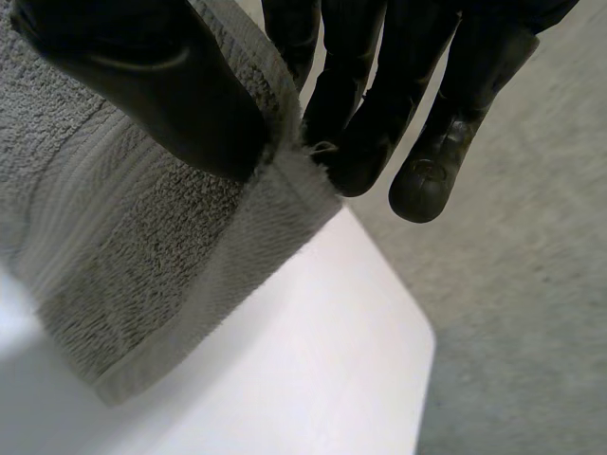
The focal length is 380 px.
- Estimate how far pixel 593,228 lies from pixel 519,128 in the physical scene. [mm] Tell me briefly.
- Pixel 519,128 and pixel 593,228 are 189 millimetres apart.
- Depth to pixel 364,201, please. [mm] Tell me briefly.
- The camera is separated from pixel 364,201 by 701 millimetres.
- Camera-to-pixel 451,263 range (mm)? Tell me briefly.
- Along the camera's viewing axis, pixel 451,263 is 662 millimetres out.
- How far does pixel 519,128 lie from the point of view of this shot (mm)? Tell me briefly.
- The z-distance from the camera to pixel 519,128 is 567 millimetres.
